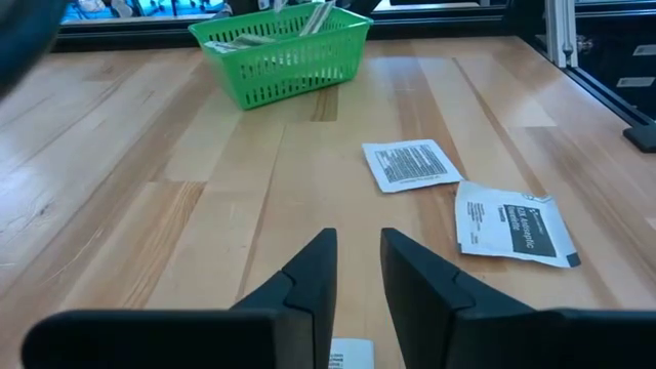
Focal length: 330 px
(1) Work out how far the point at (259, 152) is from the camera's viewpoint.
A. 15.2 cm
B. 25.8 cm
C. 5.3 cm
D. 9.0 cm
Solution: B.
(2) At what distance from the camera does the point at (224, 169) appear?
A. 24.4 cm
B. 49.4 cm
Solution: A.
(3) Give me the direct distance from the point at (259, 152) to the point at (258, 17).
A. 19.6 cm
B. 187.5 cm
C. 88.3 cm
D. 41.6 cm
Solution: A.
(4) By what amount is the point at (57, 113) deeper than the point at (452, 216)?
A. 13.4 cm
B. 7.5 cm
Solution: A.
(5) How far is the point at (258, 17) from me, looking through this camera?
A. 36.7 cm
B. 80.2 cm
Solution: A.
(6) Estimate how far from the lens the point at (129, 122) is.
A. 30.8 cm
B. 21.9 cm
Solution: A.
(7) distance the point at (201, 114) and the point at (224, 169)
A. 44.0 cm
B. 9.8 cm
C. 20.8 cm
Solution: B.
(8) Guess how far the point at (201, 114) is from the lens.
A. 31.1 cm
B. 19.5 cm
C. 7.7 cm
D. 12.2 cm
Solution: A.
